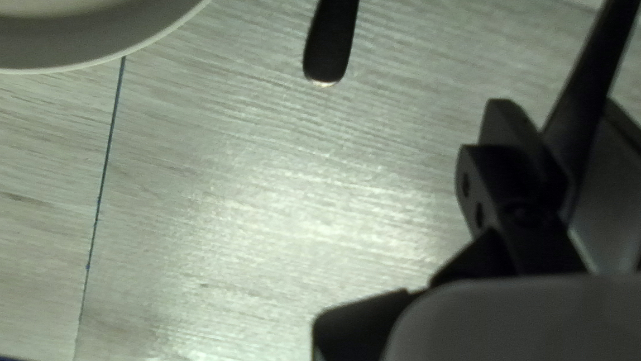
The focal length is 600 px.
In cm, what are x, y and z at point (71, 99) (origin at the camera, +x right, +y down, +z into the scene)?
(-12.2, -4.0, 29.2)

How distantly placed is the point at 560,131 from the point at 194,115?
0.639 ft

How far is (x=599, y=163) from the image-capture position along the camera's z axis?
144mm

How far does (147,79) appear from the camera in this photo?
28.8 centimetres

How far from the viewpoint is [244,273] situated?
35.1 centimetres

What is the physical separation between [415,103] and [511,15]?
60 millimetres

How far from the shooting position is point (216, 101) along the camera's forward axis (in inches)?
11.62

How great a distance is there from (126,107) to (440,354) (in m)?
0.252

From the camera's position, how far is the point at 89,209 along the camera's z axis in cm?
32.6

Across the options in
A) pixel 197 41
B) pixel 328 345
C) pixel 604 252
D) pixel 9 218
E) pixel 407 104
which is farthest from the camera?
pixel 9 218

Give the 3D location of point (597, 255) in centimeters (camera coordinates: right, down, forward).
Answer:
(6.6, 1.8, 14.6)

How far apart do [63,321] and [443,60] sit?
269mm

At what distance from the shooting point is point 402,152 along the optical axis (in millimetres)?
314

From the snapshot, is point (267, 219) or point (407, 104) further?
point (267, 219)

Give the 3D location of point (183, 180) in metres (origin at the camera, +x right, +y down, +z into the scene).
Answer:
(-0.072, 0.000, 0.318)

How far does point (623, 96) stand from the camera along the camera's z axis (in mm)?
302

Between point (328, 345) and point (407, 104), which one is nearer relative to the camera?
point (328, 345)

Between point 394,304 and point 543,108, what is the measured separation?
224 mm

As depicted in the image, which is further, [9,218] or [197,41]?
[9,218]

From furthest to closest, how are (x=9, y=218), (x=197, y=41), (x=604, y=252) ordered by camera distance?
1. (x=9, y=218)
2. (x=197, y=41)
3. (x=604, y=252)

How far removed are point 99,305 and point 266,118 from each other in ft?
0.520

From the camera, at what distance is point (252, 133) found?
30.5 centimetres

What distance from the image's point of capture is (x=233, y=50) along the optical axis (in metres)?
0.282
